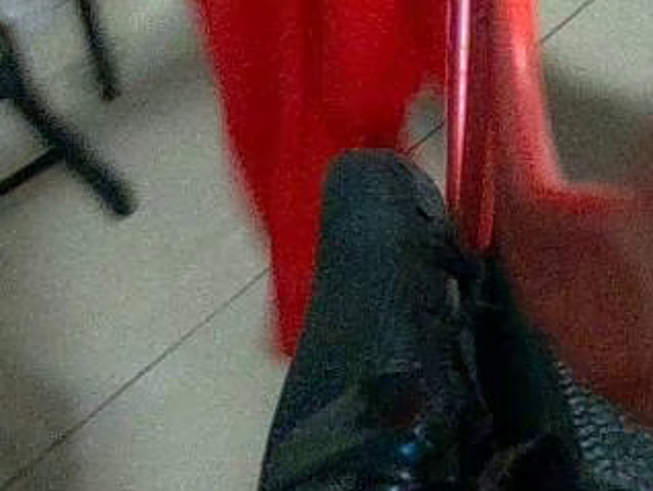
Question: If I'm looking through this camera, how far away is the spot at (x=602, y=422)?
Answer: approx. 71 millimeters

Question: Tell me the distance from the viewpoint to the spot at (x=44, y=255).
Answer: approx. 1009 millimeters

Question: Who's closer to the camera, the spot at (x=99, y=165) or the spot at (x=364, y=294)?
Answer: the spot at (x=364, y=294)

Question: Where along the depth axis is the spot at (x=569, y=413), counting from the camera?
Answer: approx. 71 millimeters

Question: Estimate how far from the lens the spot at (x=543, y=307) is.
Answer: approx. 70 millimeters

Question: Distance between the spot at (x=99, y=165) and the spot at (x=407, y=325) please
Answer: approx. 1031 millimeters

